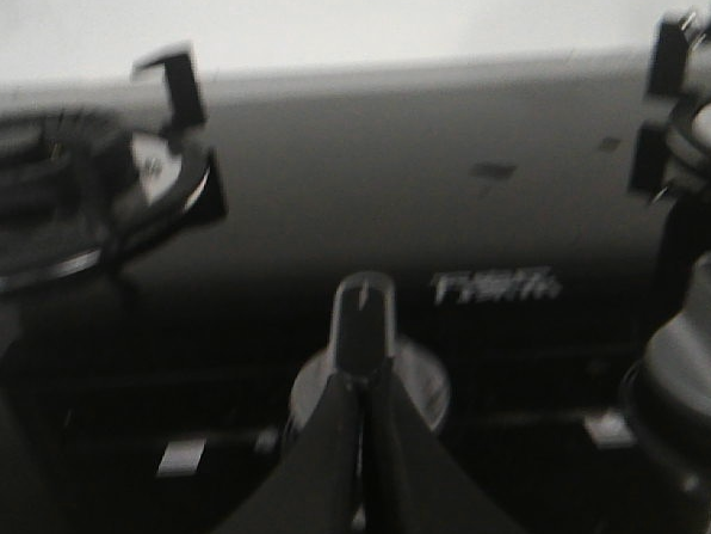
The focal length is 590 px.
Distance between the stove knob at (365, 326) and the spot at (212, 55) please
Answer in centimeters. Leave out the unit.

44.9

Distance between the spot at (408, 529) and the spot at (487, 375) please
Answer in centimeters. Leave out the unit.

12.9

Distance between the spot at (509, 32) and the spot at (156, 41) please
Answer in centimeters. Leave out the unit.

30.5

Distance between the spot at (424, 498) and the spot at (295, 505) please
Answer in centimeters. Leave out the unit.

1.6

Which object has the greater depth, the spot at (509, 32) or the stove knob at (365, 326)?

spot at (509, 32)

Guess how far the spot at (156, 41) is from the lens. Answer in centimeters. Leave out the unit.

50.0

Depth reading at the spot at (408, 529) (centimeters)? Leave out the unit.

6.6

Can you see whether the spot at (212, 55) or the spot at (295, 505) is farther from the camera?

spot at (212, 55)

